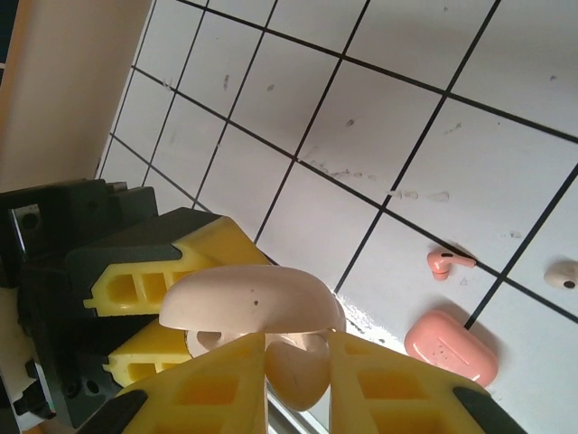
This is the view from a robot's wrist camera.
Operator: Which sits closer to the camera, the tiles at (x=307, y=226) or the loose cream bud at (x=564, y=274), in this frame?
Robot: the loose cream bud
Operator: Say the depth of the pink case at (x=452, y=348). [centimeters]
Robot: 24.8 cm
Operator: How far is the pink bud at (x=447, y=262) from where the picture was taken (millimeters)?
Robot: 258 mm
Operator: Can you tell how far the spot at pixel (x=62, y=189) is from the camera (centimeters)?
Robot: 14.1 cm
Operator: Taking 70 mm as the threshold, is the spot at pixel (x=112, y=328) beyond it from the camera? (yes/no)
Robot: yes
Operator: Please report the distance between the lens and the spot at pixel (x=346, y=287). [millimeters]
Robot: 314 mm
